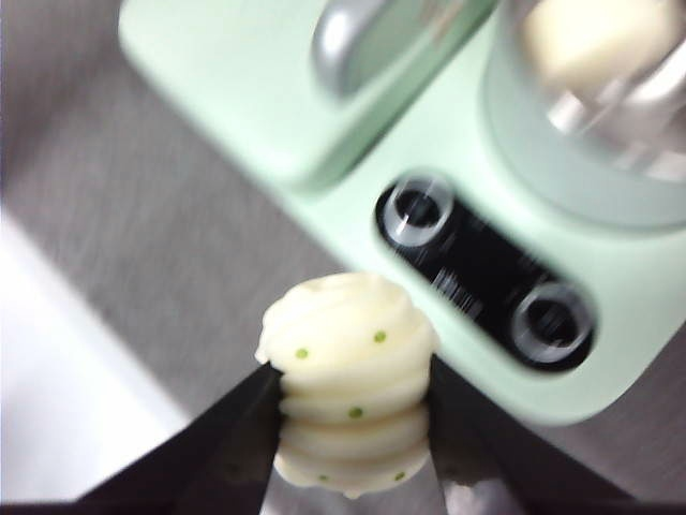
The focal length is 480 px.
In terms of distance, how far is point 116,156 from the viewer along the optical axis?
1.210 ft

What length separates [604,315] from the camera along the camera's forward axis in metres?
0.245

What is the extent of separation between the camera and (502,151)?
25.6 cm

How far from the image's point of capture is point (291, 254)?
0.333m

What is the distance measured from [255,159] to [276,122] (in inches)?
0.87

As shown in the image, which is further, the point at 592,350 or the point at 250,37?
the point at 250,37

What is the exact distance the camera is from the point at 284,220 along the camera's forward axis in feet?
1.112

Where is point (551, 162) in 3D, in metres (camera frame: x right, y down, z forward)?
(0.088, -0.041, 0.214)

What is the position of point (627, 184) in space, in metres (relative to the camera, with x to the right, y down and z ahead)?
(0.109, -0.028, 0.192)

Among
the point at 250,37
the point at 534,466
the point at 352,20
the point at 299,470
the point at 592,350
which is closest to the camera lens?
the point at 534,466

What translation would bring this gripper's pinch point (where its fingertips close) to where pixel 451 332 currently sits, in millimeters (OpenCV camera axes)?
(52, 10, 131)

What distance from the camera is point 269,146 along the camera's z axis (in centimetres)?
25.6

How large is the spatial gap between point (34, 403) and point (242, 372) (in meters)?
0.153

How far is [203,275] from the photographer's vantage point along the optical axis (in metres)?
0.340

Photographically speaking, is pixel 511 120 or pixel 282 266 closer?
pixel 511 120

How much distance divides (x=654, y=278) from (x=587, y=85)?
0.105 meters

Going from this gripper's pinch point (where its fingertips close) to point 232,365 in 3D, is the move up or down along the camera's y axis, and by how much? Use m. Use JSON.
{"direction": "down", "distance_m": 0.044}

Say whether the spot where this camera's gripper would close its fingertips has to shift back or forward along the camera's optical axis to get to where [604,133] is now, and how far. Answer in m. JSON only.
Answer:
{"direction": "forward", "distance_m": 0.051}

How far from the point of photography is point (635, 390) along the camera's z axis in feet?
0.937

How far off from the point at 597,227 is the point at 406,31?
0.462 ft

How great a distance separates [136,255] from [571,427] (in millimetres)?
309

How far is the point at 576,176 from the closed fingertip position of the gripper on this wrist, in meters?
0.143

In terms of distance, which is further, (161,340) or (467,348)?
(161,340)

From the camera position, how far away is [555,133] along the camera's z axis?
19.3cm

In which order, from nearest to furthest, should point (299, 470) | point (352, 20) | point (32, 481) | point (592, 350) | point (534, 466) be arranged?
point (534, 466) < point (299, 470) < point (352, 20) < point (592, 350) < point (32, 481)

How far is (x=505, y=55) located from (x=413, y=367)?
0.154 m

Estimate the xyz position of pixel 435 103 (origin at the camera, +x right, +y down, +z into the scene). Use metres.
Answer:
(0.048, -0.088, 0.278)
